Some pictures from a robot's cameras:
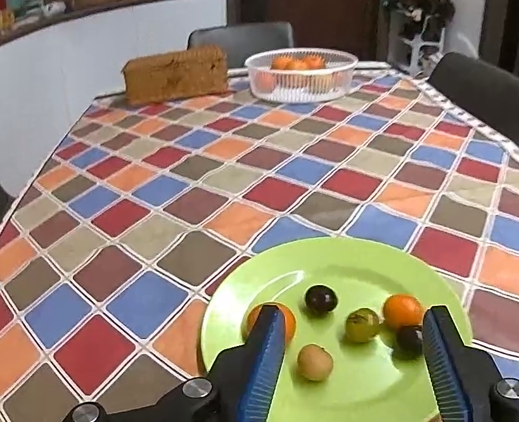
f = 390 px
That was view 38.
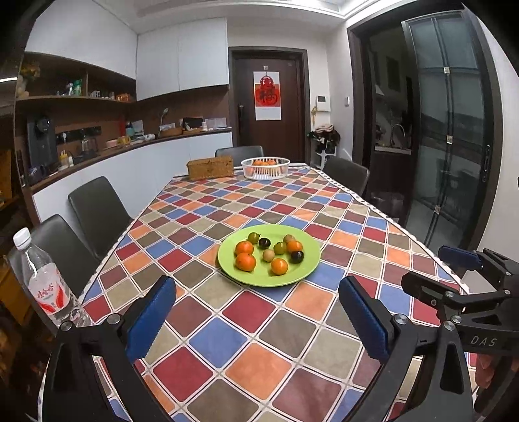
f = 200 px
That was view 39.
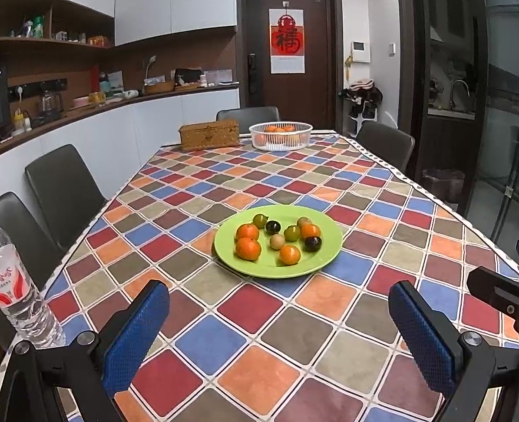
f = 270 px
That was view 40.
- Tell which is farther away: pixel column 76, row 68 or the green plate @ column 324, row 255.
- Pixel column 76, row 68
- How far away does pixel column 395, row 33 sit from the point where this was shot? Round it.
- 159 centimetres
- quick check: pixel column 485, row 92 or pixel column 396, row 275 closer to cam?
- Pixel column 396, row 275
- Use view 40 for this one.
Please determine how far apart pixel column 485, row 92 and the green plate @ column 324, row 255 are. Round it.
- 150 centimetres
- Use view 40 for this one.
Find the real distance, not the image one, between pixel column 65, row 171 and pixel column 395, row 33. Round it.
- 240 centimetres
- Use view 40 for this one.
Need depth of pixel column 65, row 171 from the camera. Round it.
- 96 centimetres
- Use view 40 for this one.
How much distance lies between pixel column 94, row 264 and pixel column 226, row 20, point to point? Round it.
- 199 centimetres
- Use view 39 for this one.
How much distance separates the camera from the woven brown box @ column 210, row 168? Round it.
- 104 centimetres
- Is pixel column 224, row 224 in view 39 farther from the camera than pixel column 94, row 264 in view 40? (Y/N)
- Y
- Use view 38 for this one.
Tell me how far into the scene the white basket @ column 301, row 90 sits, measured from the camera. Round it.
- 84 centimetres
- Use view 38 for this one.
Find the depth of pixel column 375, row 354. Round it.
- 29 centimetres
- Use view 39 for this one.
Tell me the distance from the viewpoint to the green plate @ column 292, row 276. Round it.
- 36 centimetres
